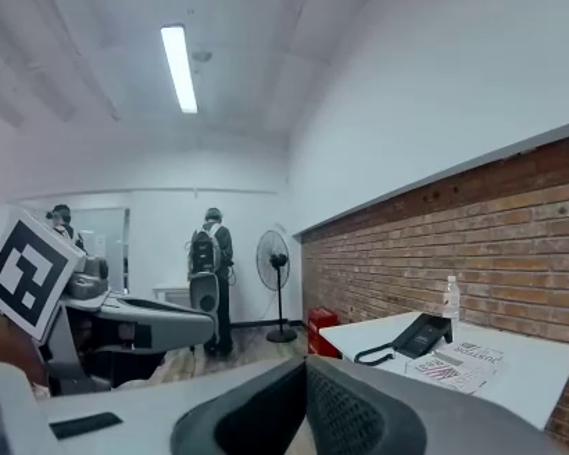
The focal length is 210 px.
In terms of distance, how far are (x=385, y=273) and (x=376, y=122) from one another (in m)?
1.01

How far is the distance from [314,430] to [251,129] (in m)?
3.81

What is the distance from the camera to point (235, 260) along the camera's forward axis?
123.99 inches

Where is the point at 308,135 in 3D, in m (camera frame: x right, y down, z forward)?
(0.290, -1.166, 2.558)

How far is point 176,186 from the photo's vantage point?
3181mm

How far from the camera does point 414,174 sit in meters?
0.93

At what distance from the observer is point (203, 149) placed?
3.33 metres

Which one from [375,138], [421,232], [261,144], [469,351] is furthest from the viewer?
[261,144]

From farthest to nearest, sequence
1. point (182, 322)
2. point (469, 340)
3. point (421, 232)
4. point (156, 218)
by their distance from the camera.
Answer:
point (156, 218)
point (421, 232)
point (469, 340)
point (182, 322)

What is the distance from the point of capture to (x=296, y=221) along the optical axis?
298.4 centimetres

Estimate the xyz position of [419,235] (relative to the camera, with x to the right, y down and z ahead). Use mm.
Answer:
(752, 28, 1036)

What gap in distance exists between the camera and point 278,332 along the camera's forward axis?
8.812 ft

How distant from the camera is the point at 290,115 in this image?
306.9 centimetres

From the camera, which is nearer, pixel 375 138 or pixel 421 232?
pixel 421 232

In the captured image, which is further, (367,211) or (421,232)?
(367,211)

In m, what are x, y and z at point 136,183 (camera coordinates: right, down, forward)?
(-2.386, -0.748, 3.078)

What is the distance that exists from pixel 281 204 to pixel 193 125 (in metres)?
1.98

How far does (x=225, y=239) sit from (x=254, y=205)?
115.8 centimetres

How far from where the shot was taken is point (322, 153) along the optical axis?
2102mm

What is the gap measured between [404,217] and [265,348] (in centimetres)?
209.7

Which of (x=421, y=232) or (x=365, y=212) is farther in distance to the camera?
(x=365, y=212)

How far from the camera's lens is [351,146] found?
1.55 meters

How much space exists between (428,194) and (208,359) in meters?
2.52
